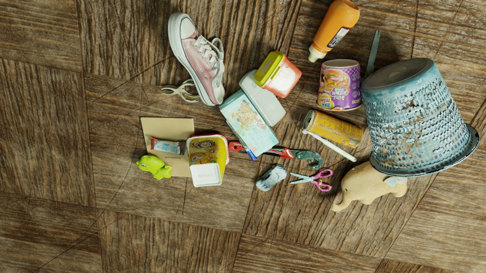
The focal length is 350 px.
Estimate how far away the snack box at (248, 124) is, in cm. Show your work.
Edges: (229, 96), (266, 151)
Real size across the view ≈ 17.2 cm
Size in the image = √((266 - 229)² + (151 - 96)²) = 66 px
Distance from the camera = focal length × real size / size in the image = 350 × 17.2 / 66 = 91.2 cm
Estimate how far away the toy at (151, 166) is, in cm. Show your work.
Edges: (140, 157), (170, 177)
Real size across the view ≈ 10.4 cm
Size in the image = √((170 - 140)² + (177 - 157)²) = 36 px
Distance from the camera = focal length × real size / size in the image = 350 × 10.4 / 36 = 101.1 cm
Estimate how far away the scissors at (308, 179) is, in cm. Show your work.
Edges: (289, 173), (333, 173)
Real size across the view ≈ 12.7 cm
Size in the image = 333 - 289 = 44 px
Distance from the camera = focal length × real size / size in the image = 350 × 12.7 / 44 = 101.0 cm
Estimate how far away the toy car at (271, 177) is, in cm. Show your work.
Edges: (259, 188), (284, 167)
Real size across the view ≈ 9.7 cm
Size in the image = √((284 - 259)² + (188 - 167)²) = 33 px
Distance from the camera = focal length × real size / size in the image = 350 × 9.7 / 33 = 102.9 cm
